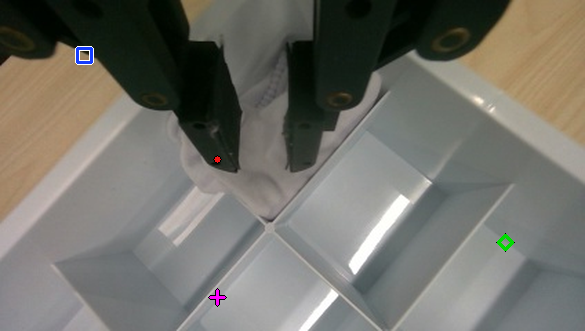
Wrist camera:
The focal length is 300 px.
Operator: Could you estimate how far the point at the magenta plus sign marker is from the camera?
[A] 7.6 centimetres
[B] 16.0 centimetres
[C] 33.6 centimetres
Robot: [B] 16.0 centimetres
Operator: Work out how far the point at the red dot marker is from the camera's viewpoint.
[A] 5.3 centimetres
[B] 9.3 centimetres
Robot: [B] 9.3 centimetres
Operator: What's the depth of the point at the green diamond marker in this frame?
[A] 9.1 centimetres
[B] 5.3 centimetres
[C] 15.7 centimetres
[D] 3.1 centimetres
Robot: [C] 15.7 centimetres
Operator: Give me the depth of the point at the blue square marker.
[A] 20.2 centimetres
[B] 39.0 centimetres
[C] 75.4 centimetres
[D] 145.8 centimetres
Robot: [A] 20.2 centimetres
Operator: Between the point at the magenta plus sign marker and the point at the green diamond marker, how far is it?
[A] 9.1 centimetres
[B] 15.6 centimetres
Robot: [B] 15.6 centimetres
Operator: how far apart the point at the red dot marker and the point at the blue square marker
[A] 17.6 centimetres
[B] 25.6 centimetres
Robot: [A] 17.6 centimetres
